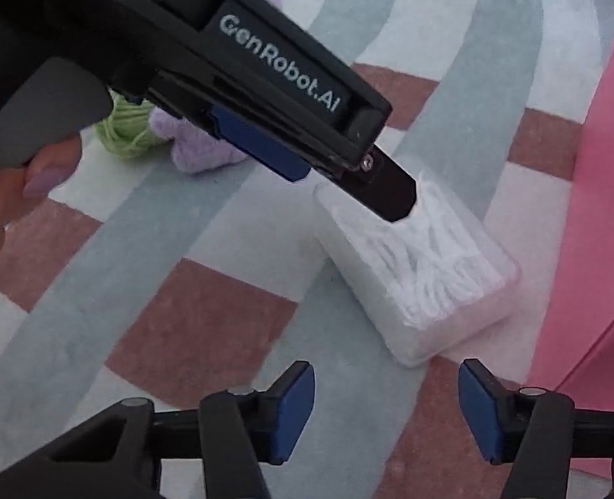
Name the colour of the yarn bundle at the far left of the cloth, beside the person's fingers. The yarn bundle is green.
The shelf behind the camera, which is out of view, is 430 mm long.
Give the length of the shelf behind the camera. The shelf behind the camera is 430 mm long.
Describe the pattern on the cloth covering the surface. The cloth has a checked pattern of squares and bands.
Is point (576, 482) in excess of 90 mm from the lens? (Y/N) Y
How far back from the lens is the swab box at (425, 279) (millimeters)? about 189 mm
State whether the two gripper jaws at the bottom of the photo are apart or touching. The two jaws are apart, with a gap between them.
